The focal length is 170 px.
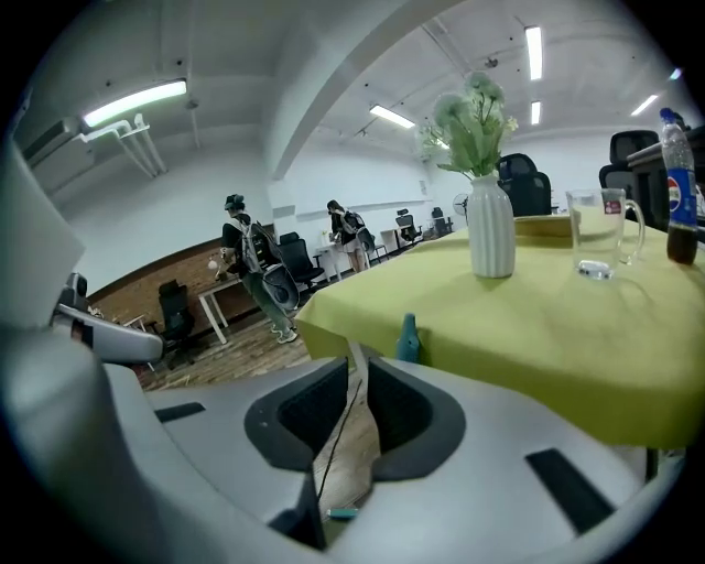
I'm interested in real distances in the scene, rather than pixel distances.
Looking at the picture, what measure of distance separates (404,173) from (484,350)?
584.8 cm

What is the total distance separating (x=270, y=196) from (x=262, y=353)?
96.68 inches

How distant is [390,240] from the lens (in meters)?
4.495

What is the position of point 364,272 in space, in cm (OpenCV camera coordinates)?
(1.5, -1.1, 36.8)

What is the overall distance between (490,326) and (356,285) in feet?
0.707

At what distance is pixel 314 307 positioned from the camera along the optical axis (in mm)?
306

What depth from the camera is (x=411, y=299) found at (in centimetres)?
19.2

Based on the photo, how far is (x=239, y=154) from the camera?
2.168 m

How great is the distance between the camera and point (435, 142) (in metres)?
0.216

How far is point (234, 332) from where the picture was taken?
2.089m

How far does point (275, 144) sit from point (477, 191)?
2819 mm

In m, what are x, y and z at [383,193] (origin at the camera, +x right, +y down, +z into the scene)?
(0.728, -2.299, 4.237)

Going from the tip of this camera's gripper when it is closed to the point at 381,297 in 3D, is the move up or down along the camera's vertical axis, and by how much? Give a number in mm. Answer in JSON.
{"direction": "up", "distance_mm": 26}

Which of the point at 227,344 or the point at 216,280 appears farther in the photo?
the point at 216,280

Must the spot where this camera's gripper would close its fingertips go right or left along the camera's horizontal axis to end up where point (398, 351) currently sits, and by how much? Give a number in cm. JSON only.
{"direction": "right", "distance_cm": 4.2}

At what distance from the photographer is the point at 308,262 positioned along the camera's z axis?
293.1 centimetres

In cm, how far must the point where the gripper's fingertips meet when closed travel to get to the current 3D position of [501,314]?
13.3

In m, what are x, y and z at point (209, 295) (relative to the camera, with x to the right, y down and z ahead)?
(-2.387, 0.298, 2.174)

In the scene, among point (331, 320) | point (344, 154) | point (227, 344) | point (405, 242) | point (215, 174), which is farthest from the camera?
point (405, 242)

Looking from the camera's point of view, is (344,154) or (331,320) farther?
(344,154)

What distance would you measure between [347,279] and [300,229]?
312.3 cm

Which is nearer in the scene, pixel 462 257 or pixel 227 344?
pixel 462 257

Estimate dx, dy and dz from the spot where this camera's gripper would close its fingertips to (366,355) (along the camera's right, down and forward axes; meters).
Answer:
(0.025, 0.100, 0.203)

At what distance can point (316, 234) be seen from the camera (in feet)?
10.964

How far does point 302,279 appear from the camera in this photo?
2559mm

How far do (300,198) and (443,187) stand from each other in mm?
4848

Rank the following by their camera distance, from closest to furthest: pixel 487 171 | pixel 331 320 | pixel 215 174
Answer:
1. pixel 487 171
2. pixel 331 320
3. pixel 215 174
